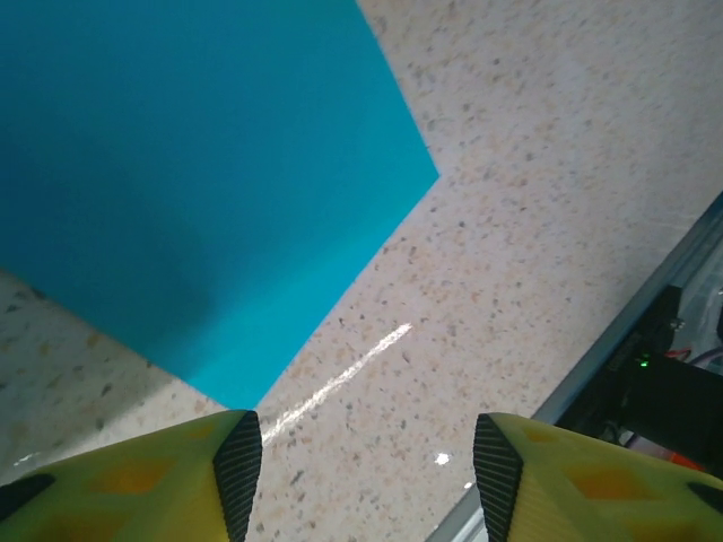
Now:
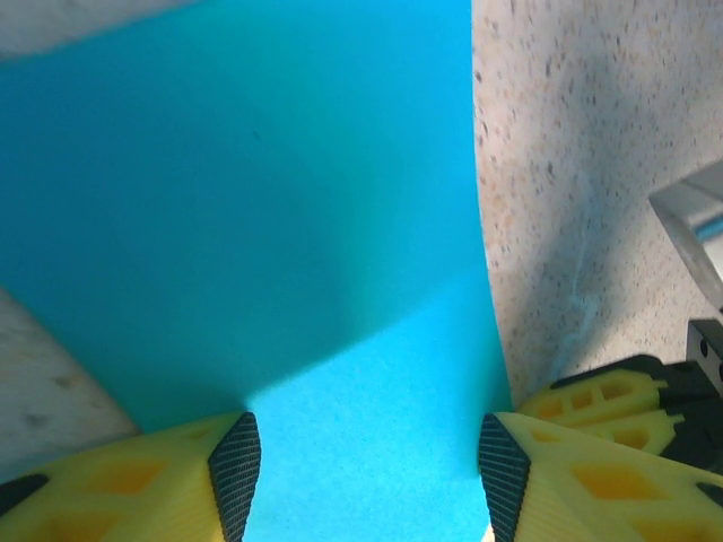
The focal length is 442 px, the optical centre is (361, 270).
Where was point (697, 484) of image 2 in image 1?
on the gripper
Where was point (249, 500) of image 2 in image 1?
on the gripper
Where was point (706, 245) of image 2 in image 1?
moved
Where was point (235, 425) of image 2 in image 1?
on the gripper
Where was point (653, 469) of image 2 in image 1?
on the gripper
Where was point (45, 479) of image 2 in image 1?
on the gripper
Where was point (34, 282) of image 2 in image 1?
out of view
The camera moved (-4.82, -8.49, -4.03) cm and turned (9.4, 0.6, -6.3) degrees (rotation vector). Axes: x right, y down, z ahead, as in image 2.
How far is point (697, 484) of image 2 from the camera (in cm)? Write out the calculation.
Same point in image 1: it moves with the camera, so can't triangulate
Depth by eye ≈ 6.0 cm
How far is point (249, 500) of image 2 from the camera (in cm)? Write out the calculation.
Same point in image 1: it moves with the camera, so can't triangulate
Depth by eye ≈ 9.3 cm
